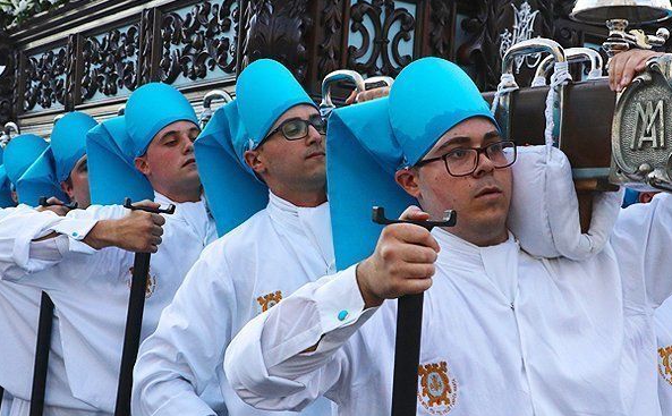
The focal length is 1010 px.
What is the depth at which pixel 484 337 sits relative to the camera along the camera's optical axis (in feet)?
7.57

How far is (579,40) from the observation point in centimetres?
461

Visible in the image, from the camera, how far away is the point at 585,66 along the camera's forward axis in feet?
14.6

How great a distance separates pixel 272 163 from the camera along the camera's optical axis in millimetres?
3285

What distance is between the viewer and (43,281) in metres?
4.01

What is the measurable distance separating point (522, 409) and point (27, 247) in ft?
7.41

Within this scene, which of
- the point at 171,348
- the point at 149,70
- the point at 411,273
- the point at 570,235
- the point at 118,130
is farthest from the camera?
the point at 149,70

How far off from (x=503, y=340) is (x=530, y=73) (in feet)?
7.25

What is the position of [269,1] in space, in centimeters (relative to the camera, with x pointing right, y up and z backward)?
(-25, 78, -382)

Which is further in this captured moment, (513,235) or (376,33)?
(376,33)

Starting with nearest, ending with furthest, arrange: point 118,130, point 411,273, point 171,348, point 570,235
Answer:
point 411,273 → point 570,235 → point 171,348 → point 118,130

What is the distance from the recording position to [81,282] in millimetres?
4055

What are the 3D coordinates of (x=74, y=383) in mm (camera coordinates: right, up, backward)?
(-1029, -690, -3931)

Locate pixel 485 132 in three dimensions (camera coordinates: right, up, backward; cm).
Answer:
(34, 17, -231)

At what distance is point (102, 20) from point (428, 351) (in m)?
3.50

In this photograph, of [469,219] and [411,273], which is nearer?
[411,273]

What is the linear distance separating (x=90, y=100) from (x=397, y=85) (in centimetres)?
336

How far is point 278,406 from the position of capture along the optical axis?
2.15 m

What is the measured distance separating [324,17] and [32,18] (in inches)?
107

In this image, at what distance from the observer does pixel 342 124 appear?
8.33 ft

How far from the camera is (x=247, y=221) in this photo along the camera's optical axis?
3.36 meters

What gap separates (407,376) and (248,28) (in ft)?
7.48

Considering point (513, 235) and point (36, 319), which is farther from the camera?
point (36, 319)
